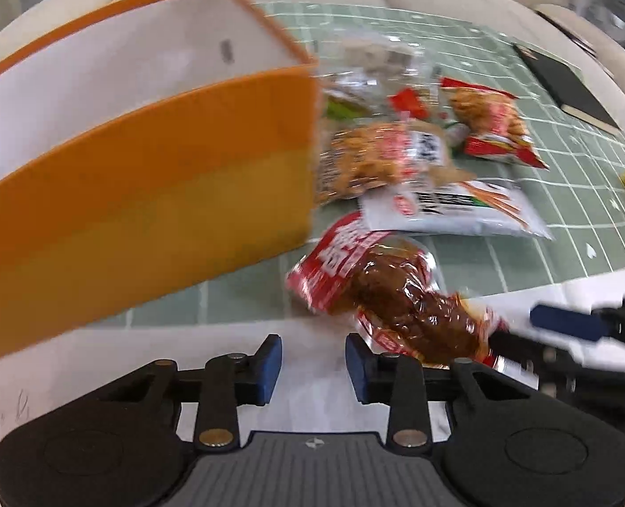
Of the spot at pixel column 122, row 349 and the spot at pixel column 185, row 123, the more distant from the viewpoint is the spot at pixel column 122, row 349.
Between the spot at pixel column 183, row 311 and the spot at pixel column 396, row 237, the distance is thirteen centimetres.
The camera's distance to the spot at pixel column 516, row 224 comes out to nineteen centimetres.
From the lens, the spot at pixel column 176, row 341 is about seventeen centimetres away.
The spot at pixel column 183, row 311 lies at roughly eighteen centimetres from the camera.
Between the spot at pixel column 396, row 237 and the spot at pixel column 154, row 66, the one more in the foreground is the spot at pixel column 396, row 237.
